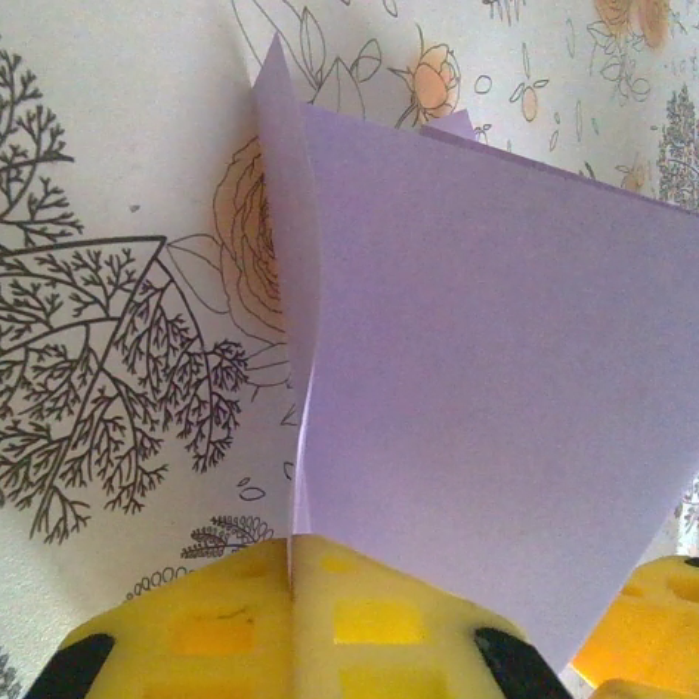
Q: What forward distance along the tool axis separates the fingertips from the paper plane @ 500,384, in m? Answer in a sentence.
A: The approach-axis offset between the TCP and the paper plane @ 500,384 is 0.022 meters.
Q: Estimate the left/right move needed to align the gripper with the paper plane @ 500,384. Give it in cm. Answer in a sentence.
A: The side-to-side move that centers the gripper on the paper plane @ 500,384 is 3.8 centimeters right.
